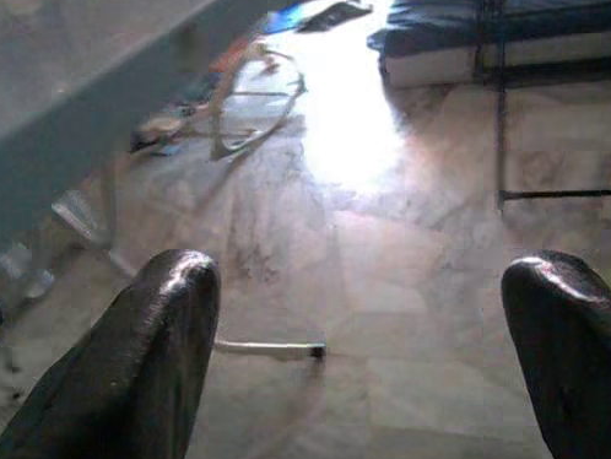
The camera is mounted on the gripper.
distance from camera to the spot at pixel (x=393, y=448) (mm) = 799
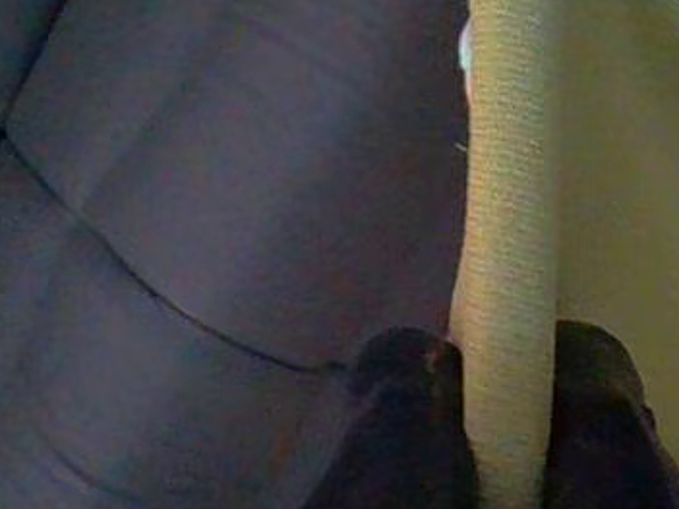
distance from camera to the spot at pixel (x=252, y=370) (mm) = 634
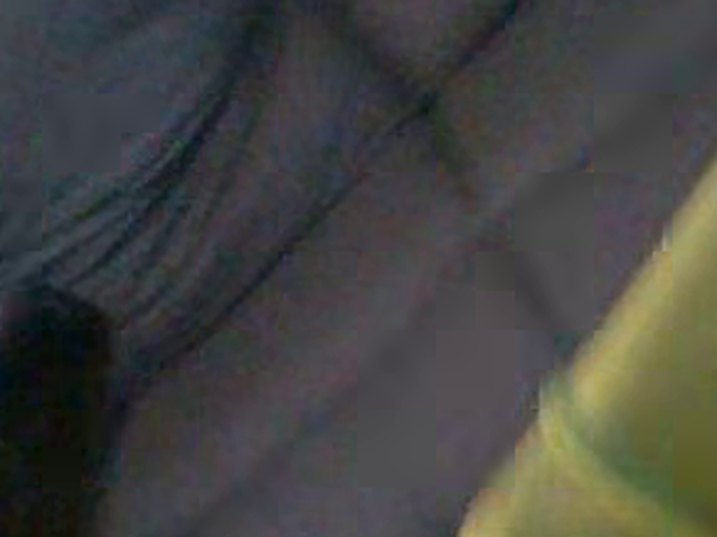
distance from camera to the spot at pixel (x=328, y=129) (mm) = 1014
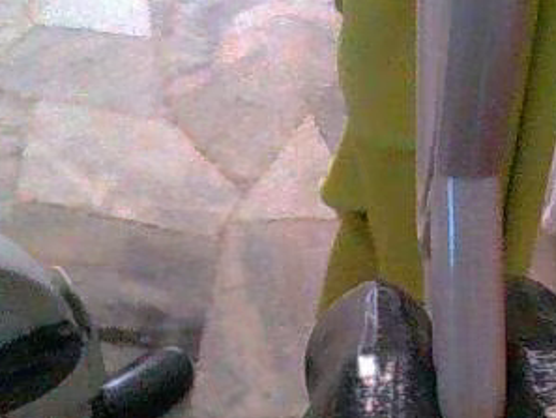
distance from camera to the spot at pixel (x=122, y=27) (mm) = 1093
